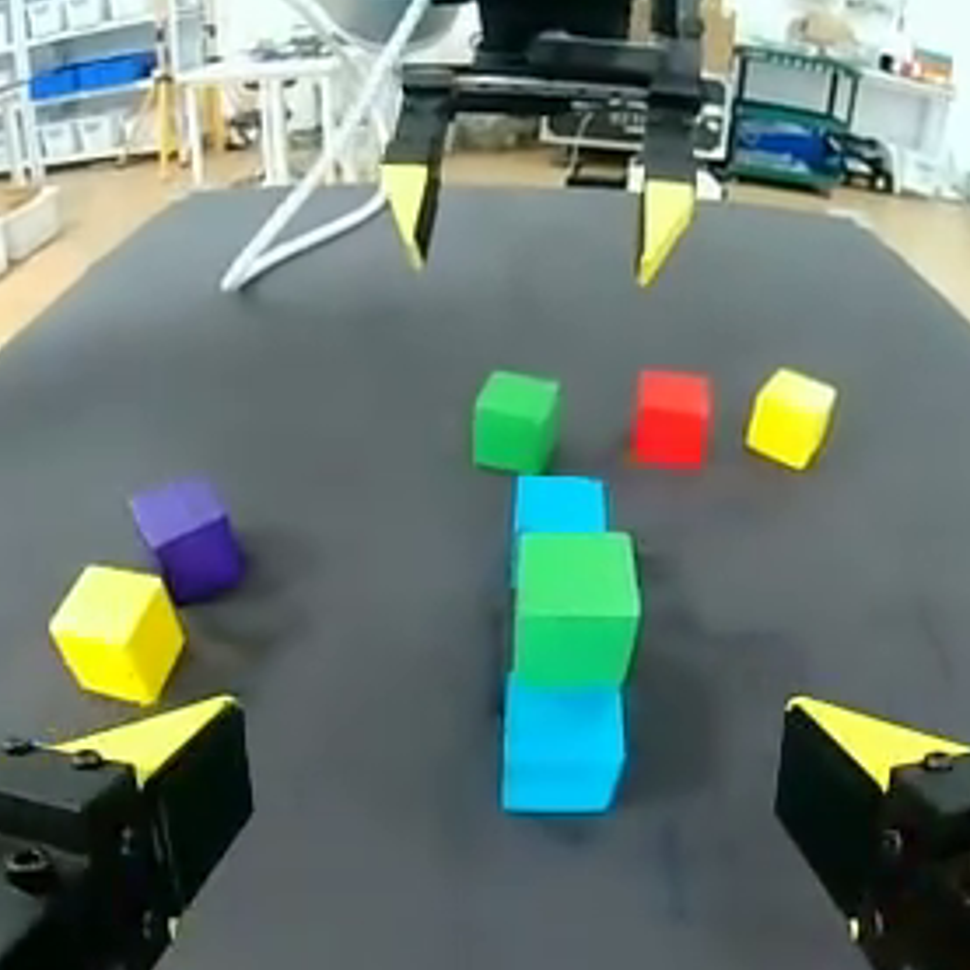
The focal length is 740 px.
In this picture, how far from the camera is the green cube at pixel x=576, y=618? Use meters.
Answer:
about 0.174 m
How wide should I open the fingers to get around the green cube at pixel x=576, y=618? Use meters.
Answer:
about 0.029 m
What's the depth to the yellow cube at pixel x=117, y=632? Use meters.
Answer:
about 0.188 m
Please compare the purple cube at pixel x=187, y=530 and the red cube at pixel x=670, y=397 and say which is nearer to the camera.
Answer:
the purple cube
